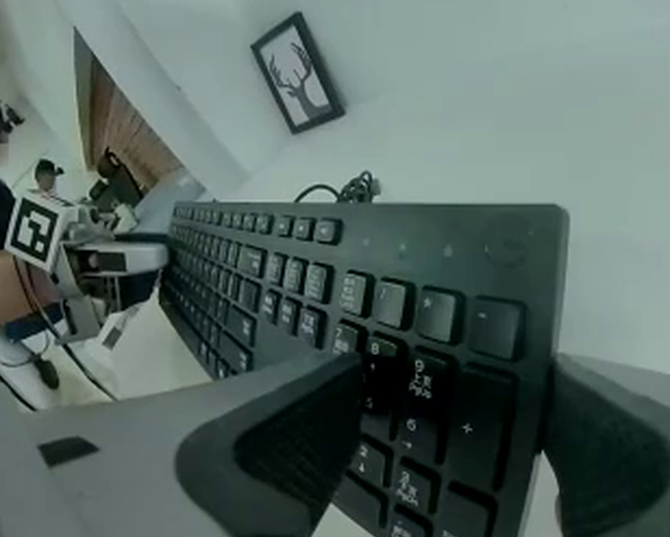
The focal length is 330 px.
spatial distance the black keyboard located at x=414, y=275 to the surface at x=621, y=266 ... 12.1 cm
